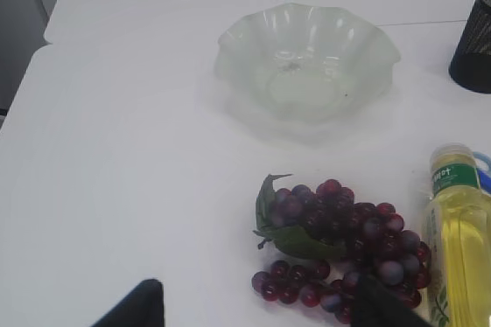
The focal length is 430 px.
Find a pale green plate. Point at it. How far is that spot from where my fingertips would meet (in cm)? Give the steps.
Where the fingertips would meet: pixel (257, 309), depth ≈ 12.0 cm
Pale green plate: pixel (306, 52), depth ≈ 58.7 cm
Forward = object depth - fingertip depth = 58.7 - 12.0 = 46.7 cm
Right of the fingertips ≈ 7.5 cm
Down from the fingertips ≈ -22.6 cm
Straight-line distance = sqrt(forward^2 + right^2 + down^2) = sqrt(46.7^2 + 7.5^2 + (-22.6)^2) = 52.4 cm
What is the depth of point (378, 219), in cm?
36.4
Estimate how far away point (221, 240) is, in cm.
42.8
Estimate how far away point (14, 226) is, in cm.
44.9
